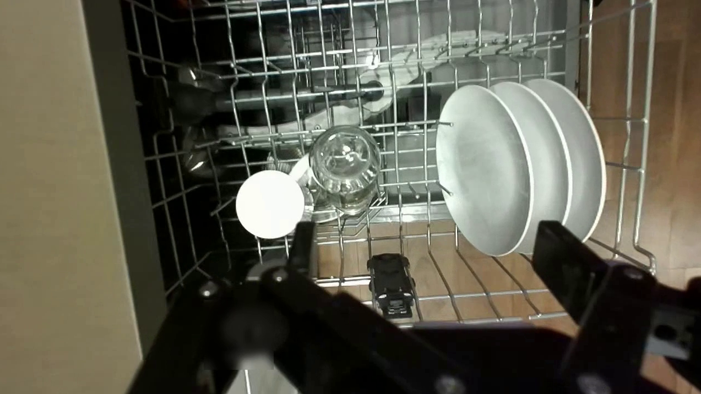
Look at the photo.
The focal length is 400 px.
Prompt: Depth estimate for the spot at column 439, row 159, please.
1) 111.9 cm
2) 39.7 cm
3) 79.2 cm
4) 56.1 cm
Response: 4

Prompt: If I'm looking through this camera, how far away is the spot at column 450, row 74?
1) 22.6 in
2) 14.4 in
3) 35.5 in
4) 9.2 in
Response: 1

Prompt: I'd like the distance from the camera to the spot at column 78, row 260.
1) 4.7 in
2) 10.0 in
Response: 2

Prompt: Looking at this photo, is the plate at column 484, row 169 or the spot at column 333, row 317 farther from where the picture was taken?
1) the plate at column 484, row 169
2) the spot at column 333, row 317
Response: 1

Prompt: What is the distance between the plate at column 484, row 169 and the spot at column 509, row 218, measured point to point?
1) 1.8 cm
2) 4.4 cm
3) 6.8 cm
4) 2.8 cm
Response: 3

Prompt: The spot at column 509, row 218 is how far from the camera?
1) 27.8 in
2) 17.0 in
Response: 2

